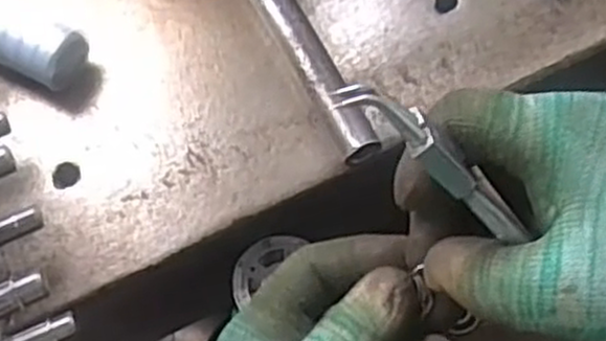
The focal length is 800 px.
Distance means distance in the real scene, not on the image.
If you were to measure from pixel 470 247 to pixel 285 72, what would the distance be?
178mm

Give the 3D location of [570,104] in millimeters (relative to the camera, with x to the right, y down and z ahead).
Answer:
(90, -22, 270)

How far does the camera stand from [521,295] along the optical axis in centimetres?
26.3

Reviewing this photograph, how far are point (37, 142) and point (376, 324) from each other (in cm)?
21.6

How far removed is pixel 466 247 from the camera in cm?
28.6

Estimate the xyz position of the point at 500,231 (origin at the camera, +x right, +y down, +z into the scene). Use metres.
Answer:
(0.067, 0.021, 0.275)

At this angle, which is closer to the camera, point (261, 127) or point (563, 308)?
point (563, 308)

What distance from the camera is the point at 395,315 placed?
30.1 cm

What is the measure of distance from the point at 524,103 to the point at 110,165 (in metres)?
0.221

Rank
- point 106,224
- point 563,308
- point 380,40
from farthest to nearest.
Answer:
point 380,40
point 106,224
point 563,308

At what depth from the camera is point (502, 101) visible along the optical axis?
0.910 ft

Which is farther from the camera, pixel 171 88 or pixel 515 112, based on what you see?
pixel 171 88

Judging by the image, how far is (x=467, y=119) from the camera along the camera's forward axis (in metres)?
0.278

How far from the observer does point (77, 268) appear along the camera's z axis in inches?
15.21

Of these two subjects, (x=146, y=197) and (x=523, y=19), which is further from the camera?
(x=523, y=19)

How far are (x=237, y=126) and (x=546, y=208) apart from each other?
190 millimetres

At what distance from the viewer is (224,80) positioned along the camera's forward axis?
1.409ft

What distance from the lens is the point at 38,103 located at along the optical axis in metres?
0.426

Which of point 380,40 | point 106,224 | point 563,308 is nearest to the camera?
point 563,308

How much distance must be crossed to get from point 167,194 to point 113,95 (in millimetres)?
66

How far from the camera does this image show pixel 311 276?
0.330 metres

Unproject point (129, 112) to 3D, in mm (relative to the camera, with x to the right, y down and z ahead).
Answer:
(-92, -31, 423)

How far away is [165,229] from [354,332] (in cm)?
13.6
